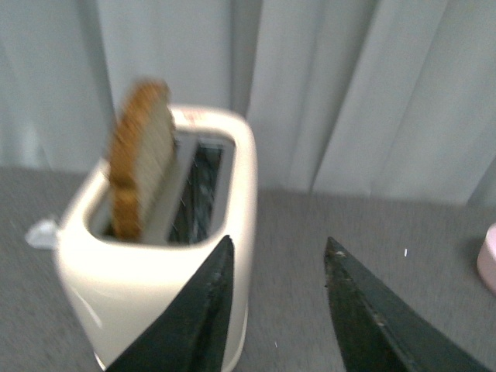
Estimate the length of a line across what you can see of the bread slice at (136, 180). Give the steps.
Actual span: about 10.0 cm
Opposite edges: (126, 240), (154, 80)
Span in pixels = sqrt((154 - 126)^2 + (240 - 80)^2) = 162 px
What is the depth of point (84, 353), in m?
0.285
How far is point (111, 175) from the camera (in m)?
0.161
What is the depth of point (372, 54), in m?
0.350
